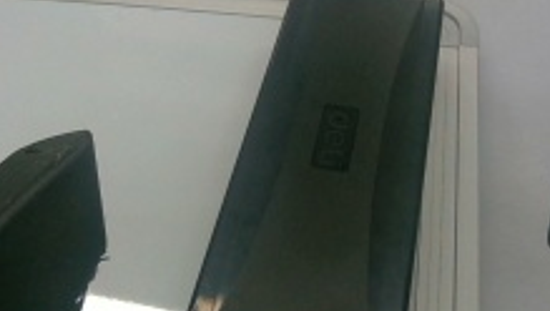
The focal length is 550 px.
1. The spot at pixel column 121, row 216 is how far from the camera, in centimetres? Roughly is fine.
18 centimetres
2. What's the camera's distance to the spot at pixel column 478, row 204, in centimetres? Roughly is fine.
17 centimetres
3. What is the true 3D distance from the spot at pixel column 478, row 204 to the spot at pixel column 222, row 144, in centimetres? Roughly is fine.
9 centimetres
4. How far is the spot at pixel column 498, row 36 from where the picture was taken, in centimetres? Roughly is fine.
22 centimetres
5. From where this photo was taken, how far away is the spot at pixel column 224, row 134, in centimetres? Roughly is fine.
20 centimetres
6. The spot at pixel column 493, row 264 or the spot at pixel column 222, row 144: which one is nearer the camera?
the spot at pixel column 493, row 264
